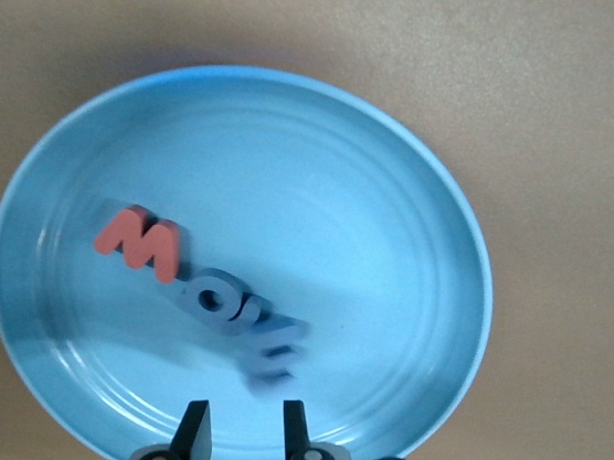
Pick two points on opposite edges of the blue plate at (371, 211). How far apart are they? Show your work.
Physical span ≈ 18.8 cm
Edge pixels: (10, 356), (467, 200)
Apparent span = √((467 - 10)² + (356 - 200)²) = 483 px
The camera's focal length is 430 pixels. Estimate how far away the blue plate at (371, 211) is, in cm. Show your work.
Distance from the camera = focal length · physical span / apparent span = 430 · 18.8 / 483 = 16.7 cm
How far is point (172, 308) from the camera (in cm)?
18.9
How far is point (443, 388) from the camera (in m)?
0.180
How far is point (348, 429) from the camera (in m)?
0.206
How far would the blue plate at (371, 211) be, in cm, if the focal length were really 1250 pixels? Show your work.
Distance from the camera = focal length · physical span / apparent span = 1250 · 18.8 / 483 = 48.7 cm
